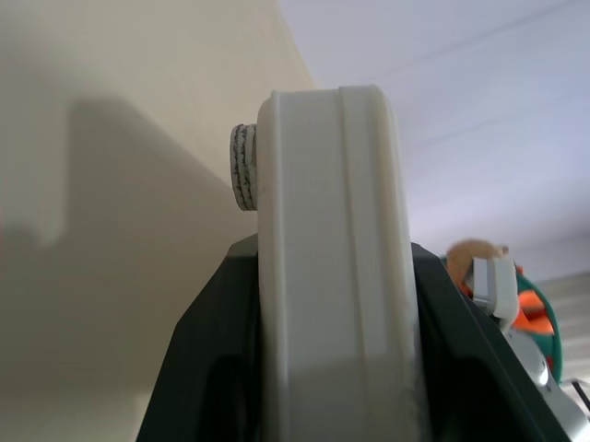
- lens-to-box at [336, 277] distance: 0.063 m
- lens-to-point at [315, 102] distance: 0.072 m
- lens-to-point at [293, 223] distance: 0.065 m
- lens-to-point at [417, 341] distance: 0.061 m
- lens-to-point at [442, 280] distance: 0.069 m
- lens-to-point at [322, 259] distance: 0.064 m
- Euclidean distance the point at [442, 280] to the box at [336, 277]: 0.022 m
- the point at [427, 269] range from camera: 0.071 m
